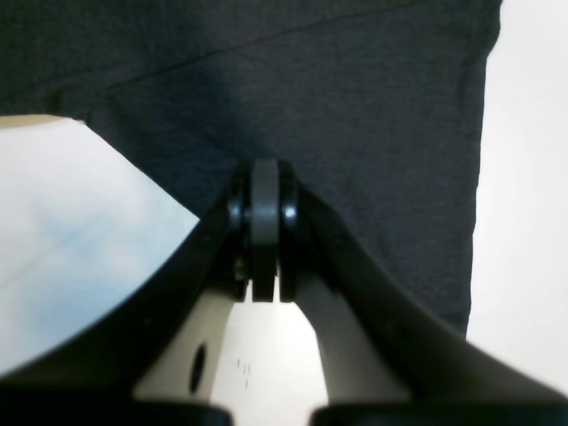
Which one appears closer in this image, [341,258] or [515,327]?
[341,258]

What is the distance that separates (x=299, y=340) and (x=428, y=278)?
0.084m

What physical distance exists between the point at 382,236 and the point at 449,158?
6.0cm

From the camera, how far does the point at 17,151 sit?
182 millimetres

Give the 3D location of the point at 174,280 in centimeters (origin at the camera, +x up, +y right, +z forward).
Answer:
(-1.4, -2.3, 6.8)

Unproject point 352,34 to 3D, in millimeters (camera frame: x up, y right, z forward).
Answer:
(103, 39, 188)

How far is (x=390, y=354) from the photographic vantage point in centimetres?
5.3

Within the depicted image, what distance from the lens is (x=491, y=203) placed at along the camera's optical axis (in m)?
0.195

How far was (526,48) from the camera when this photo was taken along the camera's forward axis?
192mm

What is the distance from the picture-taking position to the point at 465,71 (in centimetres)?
19.2

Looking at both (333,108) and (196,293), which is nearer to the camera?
(196,293)

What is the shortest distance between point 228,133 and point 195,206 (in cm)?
4.6

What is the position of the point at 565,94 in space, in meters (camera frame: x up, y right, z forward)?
(0.069, 0.164, 0.194)

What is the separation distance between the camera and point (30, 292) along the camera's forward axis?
0.608 ft

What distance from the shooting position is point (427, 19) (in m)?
0.189

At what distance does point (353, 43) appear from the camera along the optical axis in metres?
0.188

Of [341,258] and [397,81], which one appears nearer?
[341,258]

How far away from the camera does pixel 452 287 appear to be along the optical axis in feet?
0.640

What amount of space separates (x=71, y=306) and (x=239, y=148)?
0.136m

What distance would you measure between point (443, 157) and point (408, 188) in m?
0.027

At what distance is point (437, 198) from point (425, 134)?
3.8 centimetres
